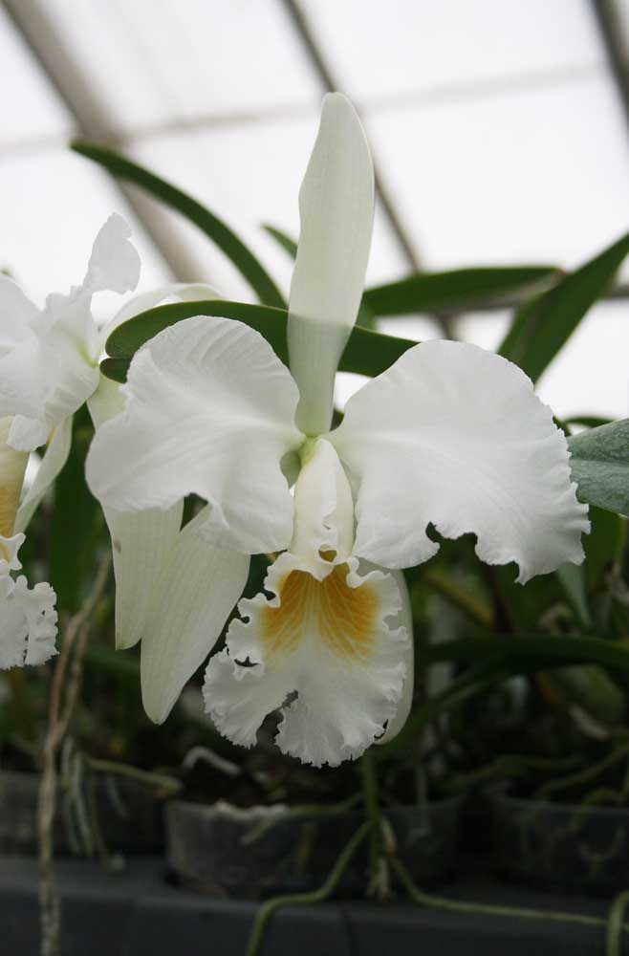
Identify whichever of the black plastic pot located at 298,846 and the white orchid flower located at 340,476 lies farther from the camera. Answer: black plastic pot
Give me the depth of the long narrow leaf located at 258,319. (in cm) Digits only. Answer: 40.6
What's the distance to the point at 312,593 from the camera position in cm? Digits only. Answer: 39.3
